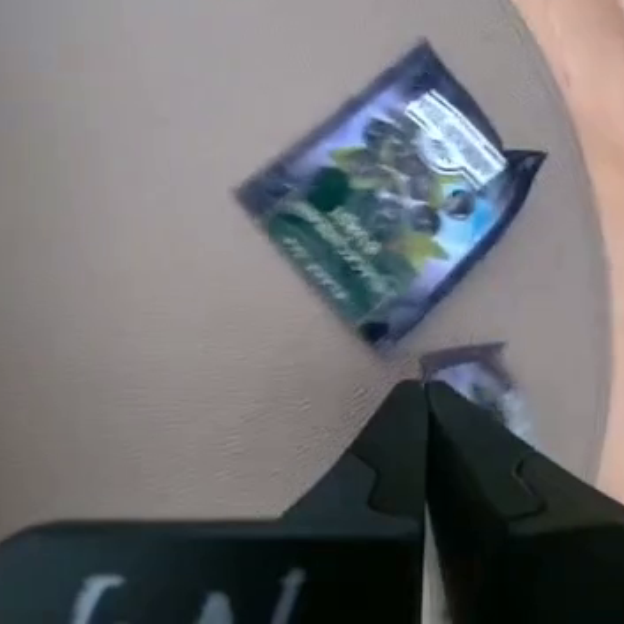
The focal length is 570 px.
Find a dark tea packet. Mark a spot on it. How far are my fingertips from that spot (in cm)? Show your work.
Where the fingertips would meet: pixel (425, 411), depth: about 11.0 cm
Dark tea packet: pixel (386, 202), depth: about 16.9 cm
Forward = object depth - fingertip depth = 16.9 - 11.0 = 5.9 cm
Right of the fingertips: about -0.6 cm
Down from the fingertips: about -5.1 cm
Distance = sqrt(forward^2 + right^2 + down^2) = sqrt(5.9^2 + (-0.6)^2 + (-5.1)^2) = 7.8 cm
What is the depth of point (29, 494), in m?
0.147
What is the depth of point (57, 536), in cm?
3.5
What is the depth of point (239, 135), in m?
0.170
